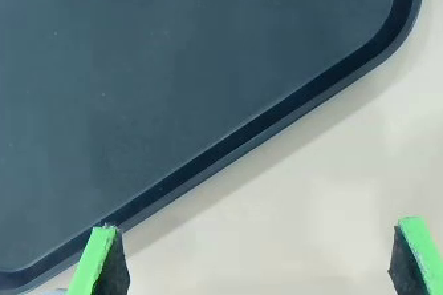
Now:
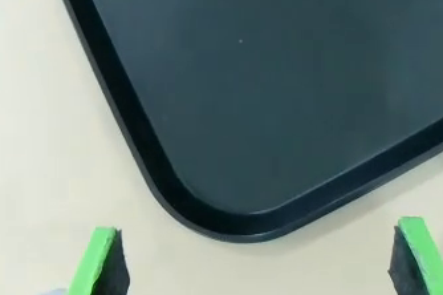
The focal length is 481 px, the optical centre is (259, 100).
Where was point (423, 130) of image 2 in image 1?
[148, 192]
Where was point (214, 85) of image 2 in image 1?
out of view
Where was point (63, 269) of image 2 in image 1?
out of view
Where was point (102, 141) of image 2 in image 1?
out of view
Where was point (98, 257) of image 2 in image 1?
on the gripper
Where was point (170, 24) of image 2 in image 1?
out of view
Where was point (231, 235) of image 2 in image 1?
out of view
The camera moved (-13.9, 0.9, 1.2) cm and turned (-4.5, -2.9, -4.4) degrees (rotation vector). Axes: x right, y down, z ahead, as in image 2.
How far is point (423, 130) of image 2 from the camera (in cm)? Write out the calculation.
In image 1: (148, 192)
Lens distortion: too large to triangulate
Estimated depth ≈ 24.8 cm
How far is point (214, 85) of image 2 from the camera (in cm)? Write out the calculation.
In image 1: out of view, so can't triangulate
Estimated depth ≈ 26.7 cm
